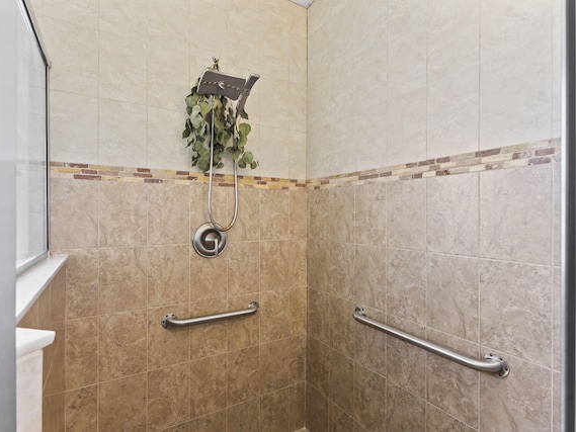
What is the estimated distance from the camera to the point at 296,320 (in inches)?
69.0

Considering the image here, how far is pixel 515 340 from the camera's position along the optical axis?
0.89m

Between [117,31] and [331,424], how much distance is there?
206 centimetres

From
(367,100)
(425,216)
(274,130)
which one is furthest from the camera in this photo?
(274,130)

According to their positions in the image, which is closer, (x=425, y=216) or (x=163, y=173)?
(x=425, y=216)

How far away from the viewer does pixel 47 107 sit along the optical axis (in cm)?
117

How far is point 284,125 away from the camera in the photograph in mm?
1712

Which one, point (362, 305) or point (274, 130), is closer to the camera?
point (362, 305)

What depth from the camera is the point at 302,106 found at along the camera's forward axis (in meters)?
1.77

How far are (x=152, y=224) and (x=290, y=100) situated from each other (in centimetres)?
98

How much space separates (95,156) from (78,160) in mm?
63

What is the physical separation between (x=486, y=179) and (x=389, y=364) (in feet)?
2.61

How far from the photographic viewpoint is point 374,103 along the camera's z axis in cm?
135

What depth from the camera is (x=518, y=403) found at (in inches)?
34.9

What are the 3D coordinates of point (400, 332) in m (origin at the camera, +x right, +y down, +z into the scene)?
(0.42, 0.44, 1.18)

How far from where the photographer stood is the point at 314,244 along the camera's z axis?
1727 mm

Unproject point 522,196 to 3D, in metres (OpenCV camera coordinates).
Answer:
(0.65, -0.05, 0.88)

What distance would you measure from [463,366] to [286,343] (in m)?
0.93

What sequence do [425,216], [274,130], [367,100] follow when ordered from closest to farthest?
[425,216] < [367,100] < [274,130]

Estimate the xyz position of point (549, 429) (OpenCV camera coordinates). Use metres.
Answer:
(0.67, 0.55, 0.82)

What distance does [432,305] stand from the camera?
1.11m

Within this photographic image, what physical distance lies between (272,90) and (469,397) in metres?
1.55
